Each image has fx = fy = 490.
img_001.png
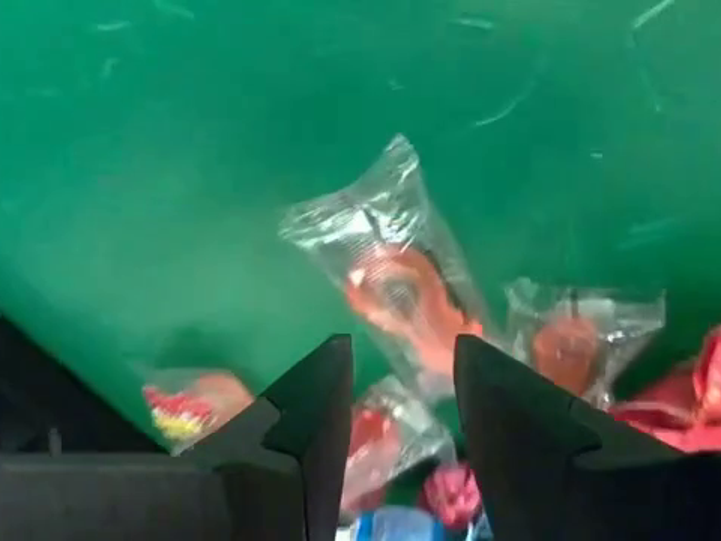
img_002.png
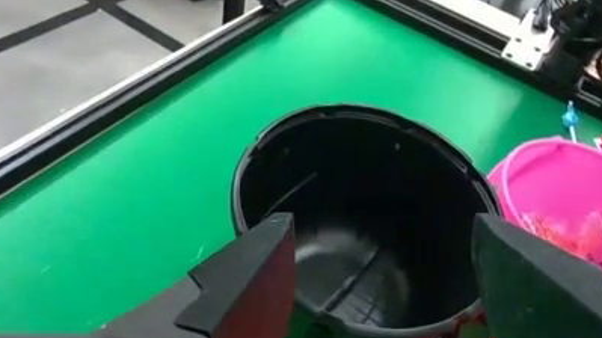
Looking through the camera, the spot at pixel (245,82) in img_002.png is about 22.8 inches away.
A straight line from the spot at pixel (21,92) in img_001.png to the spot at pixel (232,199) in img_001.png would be 2.1 inches long.
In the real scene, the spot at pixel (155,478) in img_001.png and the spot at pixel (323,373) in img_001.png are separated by 1.9 inches, point to point.
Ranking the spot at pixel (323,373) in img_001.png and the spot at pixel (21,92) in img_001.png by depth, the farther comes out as the spot at pixel (21,92) in img_001.png.
